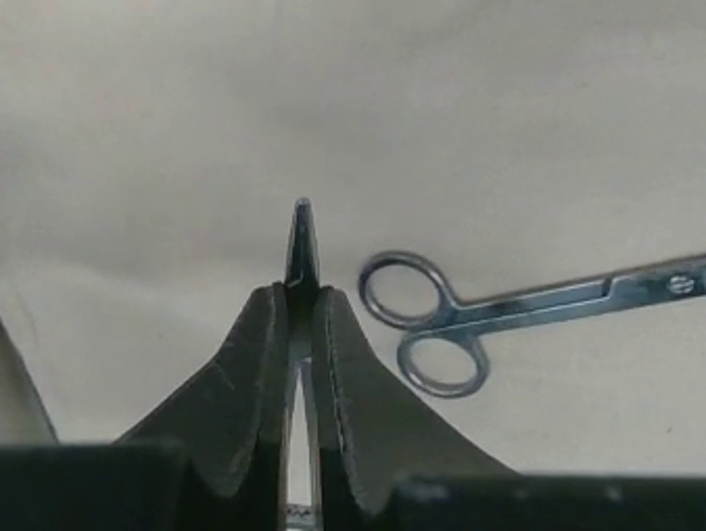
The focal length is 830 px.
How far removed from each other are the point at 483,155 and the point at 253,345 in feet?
0.369

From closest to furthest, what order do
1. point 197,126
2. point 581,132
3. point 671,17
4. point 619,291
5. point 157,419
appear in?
point 157,419 < point 671,17 < point 581,132 < point 619,291 < point 197,126

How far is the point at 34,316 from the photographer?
0.322 metres

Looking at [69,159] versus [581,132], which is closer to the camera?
[581,132]

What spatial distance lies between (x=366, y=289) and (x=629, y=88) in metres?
0.098

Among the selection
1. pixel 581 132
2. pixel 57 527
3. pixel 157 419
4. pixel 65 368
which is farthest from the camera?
pixel 65 368

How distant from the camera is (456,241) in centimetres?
22.7

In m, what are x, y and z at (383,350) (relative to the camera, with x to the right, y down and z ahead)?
(0.009, 0.026, 0.261)

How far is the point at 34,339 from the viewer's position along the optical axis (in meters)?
0.331

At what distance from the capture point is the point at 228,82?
224 mm

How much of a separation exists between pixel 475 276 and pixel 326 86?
0.220ft

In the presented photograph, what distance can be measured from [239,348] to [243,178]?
5.32 inches

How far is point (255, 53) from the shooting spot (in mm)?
216

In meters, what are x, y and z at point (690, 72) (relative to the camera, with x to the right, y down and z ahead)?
(0.073, -0.042, 0.179)

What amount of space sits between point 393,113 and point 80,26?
9.7 centimetres

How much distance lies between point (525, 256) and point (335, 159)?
5.7 cm

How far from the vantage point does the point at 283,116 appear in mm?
224

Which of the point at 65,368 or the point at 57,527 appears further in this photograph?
the point at 65,368

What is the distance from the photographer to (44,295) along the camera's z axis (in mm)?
310

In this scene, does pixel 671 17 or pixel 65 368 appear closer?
pixel 671 17

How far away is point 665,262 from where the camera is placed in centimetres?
20.8

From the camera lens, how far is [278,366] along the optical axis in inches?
4.19

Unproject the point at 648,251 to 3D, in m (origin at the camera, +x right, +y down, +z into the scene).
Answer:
(0.073, -0.004, 0.208)
